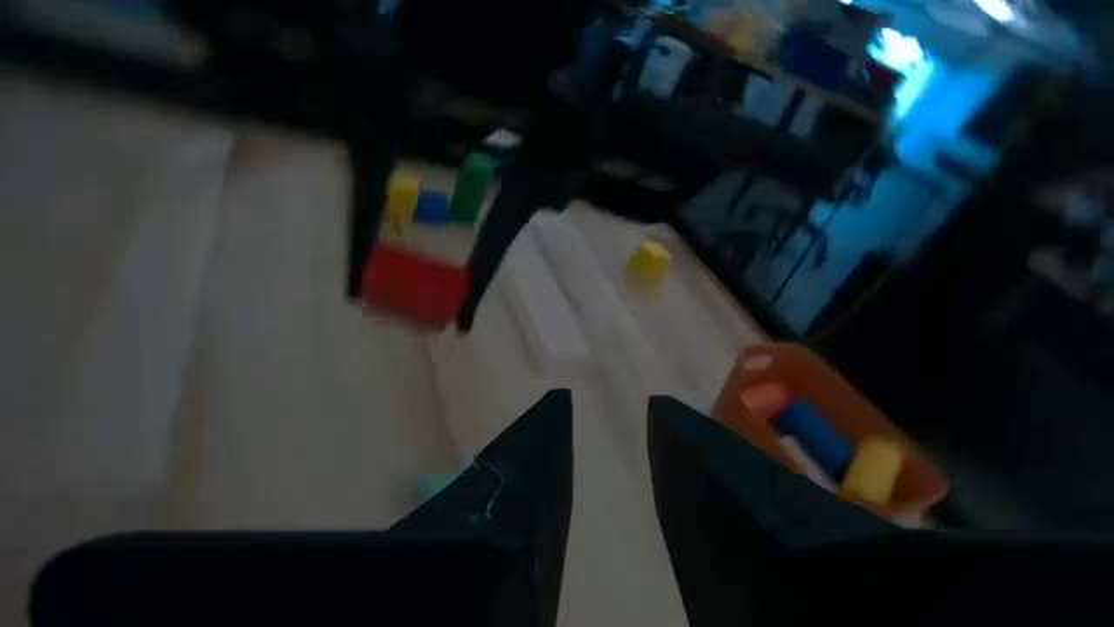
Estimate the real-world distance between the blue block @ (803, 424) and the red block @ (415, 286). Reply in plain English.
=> The vector from the blue block @ (803, 424) to the red block @ (415, 286) has a length of 37.2 centimeters.
